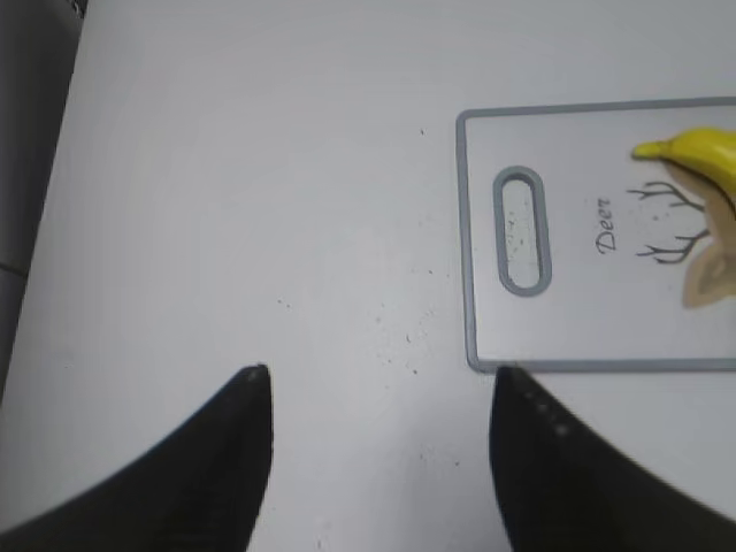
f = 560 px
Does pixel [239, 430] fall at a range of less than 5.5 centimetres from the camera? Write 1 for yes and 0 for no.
0

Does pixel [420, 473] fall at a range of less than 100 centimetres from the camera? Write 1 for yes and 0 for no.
1

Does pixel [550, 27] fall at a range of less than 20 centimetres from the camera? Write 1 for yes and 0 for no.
0

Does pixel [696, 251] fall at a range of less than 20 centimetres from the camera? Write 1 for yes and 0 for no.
0

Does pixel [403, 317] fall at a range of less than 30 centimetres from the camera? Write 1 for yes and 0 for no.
0

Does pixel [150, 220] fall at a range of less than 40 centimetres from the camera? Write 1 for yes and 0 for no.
0

